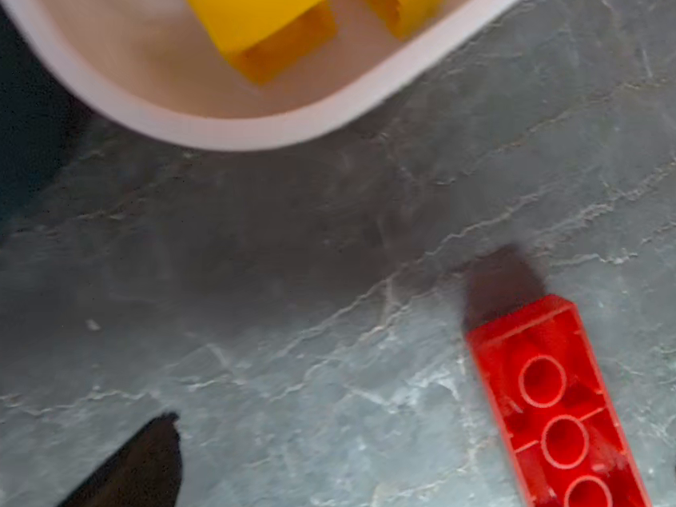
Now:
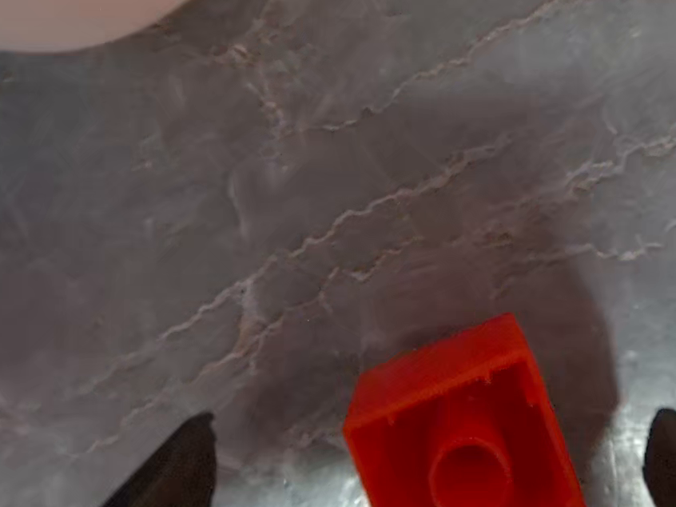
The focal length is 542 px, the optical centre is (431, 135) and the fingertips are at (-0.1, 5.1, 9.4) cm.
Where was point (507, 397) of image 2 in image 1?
[561, 331]
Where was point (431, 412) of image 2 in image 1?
[520, 340]
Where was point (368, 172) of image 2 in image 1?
[463, 210]
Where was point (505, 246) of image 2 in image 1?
[546, 255]
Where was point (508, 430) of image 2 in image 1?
[563, 352]
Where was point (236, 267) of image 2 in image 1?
[382, 270]
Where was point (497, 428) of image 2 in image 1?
[556, 350]
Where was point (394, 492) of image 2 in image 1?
[500, 387]
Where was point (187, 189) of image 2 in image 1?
[351, 220]
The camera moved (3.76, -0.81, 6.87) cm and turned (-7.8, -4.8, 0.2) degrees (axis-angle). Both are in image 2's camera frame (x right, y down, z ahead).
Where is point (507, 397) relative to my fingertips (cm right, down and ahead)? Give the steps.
In image 1: (561, 331)
Lens distortion: small
Corrected for the turn = (561, 331) rotated by (7.8, 4.8, -0.2) degrees = (605, 254)
Disparity in y = 254 - 397 = -143 px
Pixels from centre = 254 - 135 = 119 px
Depth = (focal length · move down - pixels from centre · move ahead) / disparity = (542 · (-0.81) - 119 · 6.87) / (-143) = (-439.02 - 817.53) / (-143) = -1256.55 / (-143) = 8.8 cm
Right of the camera ≈ 1.2 cm
Down from the camera ≈ 4.0 cm
From the fingertips = (right, down, depth) - fingertips = (1.2, 4.0, 8.8) - (-0.1, 5.1, 9.4) = (1.3, -1.1, -0.6) cm
Is that point where the fingertips would close? maybe
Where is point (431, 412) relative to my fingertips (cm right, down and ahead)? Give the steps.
In image 1: (520, 340)
Lens distortion: small
Corrected for the turn = (520, 340) rotated by (7.8, 4.8, -0.2) degrees = (563, 262)
Disparity in y = 262 - 412 = -150 px
Pixels from centre = 262 - 135 = 127 px
Depth = (focal length · move down - pixels from centre · move ahead) / disparity = (542 · (-0.81) - 127 · 6.87) / (-150) = (-439.02 - 872.49) / (-150) = -1311.51 / (-150) = 8.7 cm
Right of the camera ≈ 0.0 cm
Down from the camera ≈ 4.2 cm
From the fingertips = (right, down, depth) - fingertips = (0.0, 4.2, 8.7) - (-0.1, 5.1, 9.4) = (0.1, -0.9, -0.7) cm
Is that point where the fingertips would close? maybe
